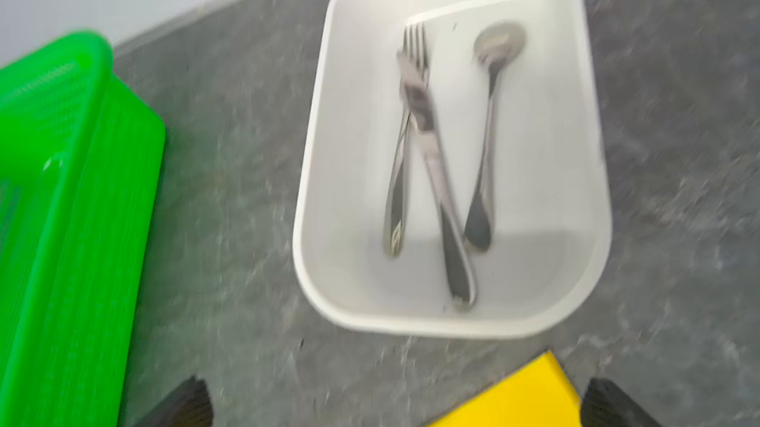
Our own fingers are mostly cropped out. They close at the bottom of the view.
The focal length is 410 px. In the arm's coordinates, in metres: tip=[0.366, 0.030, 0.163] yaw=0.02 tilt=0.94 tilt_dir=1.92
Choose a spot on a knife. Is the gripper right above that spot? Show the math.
Knife: at (437, 180)
Where the gripper would land: (510, 375)
Offset right in the image ≈ -0.035 m
Offset up in the image ≈ 0.113 m
Image right, in the arm's axes = (cos(yaw), sin(yaw)) = (cos(0.02), sin(0.02)) = (1.000, 0.020)
Image up, in the arm's axes = (-sin(yaw), cos(yaw)) = (-0.020, 1.000)
Move = offset right · image right + offset up · image up = -0.035 · (1.000, 0.020) + 0.113 · (-0.020, 1.000) = (-0.037, 0.112) m
New position = tip + move = (0.366, 0.030) + (-0.037, 0.112) = (0.329, 0.142) m
Distance to move = √((-0.037)² + 0.112²) = 0.118 m
Lined up (within 0.02 m)? 0.118 ≥ 0.02, so no
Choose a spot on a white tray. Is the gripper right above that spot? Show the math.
White tray: at (317, 148)
Where the gripper would land: (510, 375)
Offset right in the image ≈ -0.093 m
Offset up in the image ≈ 0.122 m
Image right, in the arm's axes = (cos(yaw), sin(yaw)) = (cos(0.02), sin(0.02)) = (1.000, 0.020)
Image up, in the arm's axes = (-sin(yaw), cos(yaw)) = (-0.020, 1.000)
Move = offset right · image right + offset up · image up = -0.093 · (1.000, 0.020) + 0.122 · (-0.020, 1.000) = (-0.095, 0.120) m
New position = tip + move = (0.366, 0.030) + (-0.095, 0.120) = (0.271, 0.150) m
Distance to move = √((-0.095)² + 0.120²) = 0.153 m
Lined up (within 0.02 m)? 0.153 ≥ 0.02, so no
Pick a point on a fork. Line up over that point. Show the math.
Fork: at (396, 215)
Where the gripper would land: (510, 375)
Offset right in the image ≈ -0.065 m
Offset up in the image ≈ 0.094 m
Image right, in the arm's axes = (cos(yaw), sin(yaw)) = (cos(0.02), sin(0.02)) = (1.000, 0.020)
Image up, in the arm's axes = (-sin(yaw), cos(yaw)) = (-0.020, 1.000)
Move = offset right · image right + offset up · image up = -0.065 · (1.000, 0.020) + 0.094 · (-0.020, 1.000) = (-0.067, 0.093) m
New position = tip + move = (0.366, 0.030) + (-0.067, 0.093) = (0.299, 0.123) m
Distance to move = √((-0.067)² + 0.093²) = 0.115 m
Lined up already (within 0.02 m)? 0.115 ≥ 0.02, so no
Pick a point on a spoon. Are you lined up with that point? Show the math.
Spoon: at (490, 116)
Where the gripper would land: (510, 375)
Offset right in the image ≈ 0.005 m (as if seen from straight overhead; perspective puts the point's pixel left of the landing spot)
Offset up in the image ≈ 0.152 m
Image right, in the arm's axes = (cos(yaw), sin(yaw)) = (cos(0.02), sin(0.02)) = (1.000, 0.020)
Image up, in the arm's axes = (-sin(yaw), cos(yaw)) = (-0.020, 1.000)
Move = offset right · image right + offset up · image up = 0.005 · (1.000, 0.020) + 0.152 · (-0.020, 1.000) = (0.002, 0.152) m
New position = tip + move = (0.366, 0.030) + (0.002, 0.152) = (0.368, 0.182) m
Distance to move = √(0.002² + 0.152²) = 0.152 m
Lined up (within 0.02 m)? 0.152 ≥ 0.02, so no
